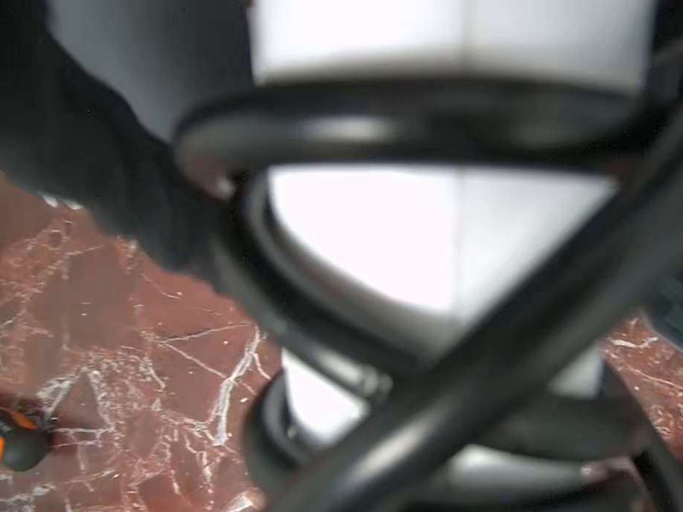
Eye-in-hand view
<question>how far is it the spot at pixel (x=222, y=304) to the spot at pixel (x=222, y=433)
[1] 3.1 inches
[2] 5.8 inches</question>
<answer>1</answer>
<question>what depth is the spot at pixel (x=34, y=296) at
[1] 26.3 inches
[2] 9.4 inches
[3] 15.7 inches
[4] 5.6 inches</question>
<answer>3</answer>
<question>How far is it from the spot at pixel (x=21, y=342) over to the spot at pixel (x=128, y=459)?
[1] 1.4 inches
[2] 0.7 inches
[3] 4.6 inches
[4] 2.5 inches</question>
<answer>3</answer>
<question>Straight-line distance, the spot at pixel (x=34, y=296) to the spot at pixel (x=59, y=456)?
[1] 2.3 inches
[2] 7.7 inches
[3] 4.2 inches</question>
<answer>3</answer>
